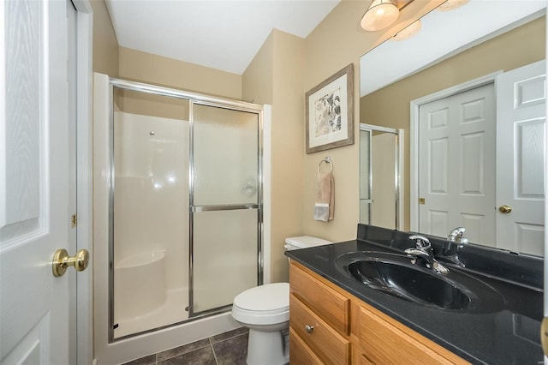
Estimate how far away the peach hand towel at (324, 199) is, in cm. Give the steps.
Edges: (326, 173), (323, 221)
Real size ≈ 37.6 cm
Size in the image = √((326 - 323)² + (221 - 173)²) = 48 px
Focal length ≈ 220 px
Depth = focal length · real size / size in the image = 220 · 37.6 / 48 = 172.3 cm
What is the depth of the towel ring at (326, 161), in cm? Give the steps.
Edges: (329, 156), (329, 171)
Real size ≈ 11.7 cm
Size in the image = 171 - 156 = 15 px
Depth = focal length · real size / size in the image = 220 · 11.7 / 15 = 171.6 cm
